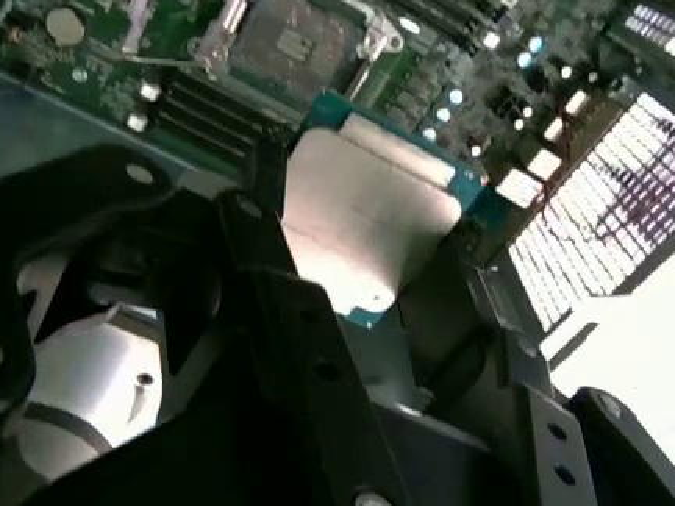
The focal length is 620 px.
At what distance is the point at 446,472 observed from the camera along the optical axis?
0.269ft

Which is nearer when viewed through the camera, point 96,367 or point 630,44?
point 630,44

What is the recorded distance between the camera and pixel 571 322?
0.279 m

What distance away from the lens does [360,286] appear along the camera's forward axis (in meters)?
0.158

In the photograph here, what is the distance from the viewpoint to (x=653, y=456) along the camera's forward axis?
10.1cm

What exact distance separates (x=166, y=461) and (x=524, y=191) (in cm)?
32.5

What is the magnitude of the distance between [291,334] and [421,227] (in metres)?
0.077

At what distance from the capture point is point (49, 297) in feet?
0.298

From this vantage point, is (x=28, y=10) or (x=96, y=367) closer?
(x=28, y=10)

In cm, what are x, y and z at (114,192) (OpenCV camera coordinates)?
(-3.5, -0.9, 9.5)

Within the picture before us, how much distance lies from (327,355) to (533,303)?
26.8 centimetres

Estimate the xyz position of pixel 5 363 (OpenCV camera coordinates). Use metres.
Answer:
(-0.034, 0.011, 0.062)

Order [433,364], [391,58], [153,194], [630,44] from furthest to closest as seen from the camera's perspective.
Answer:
[391,58] → [630,44] → [433,364] → [153,194]

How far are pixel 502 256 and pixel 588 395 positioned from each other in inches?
10.54

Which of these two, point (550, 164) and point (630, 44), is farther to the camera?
point (550, 164)

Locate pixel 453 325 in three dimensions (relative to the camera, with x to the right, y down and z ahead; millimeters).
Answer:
(25, 16, 133)

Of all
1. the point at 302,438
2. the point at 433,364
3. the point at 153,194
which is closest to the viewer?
the point at 302,438

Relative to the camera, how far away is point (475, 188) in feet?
0.479

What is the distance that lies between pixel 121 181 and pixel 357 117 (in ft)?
0.187

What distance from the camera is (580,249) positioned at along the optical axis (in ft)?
1.011

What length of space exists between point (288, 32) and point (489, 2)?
0.107m

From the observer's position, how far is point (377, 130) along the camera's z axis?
0.139m

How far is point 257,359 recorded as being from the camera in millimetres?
82
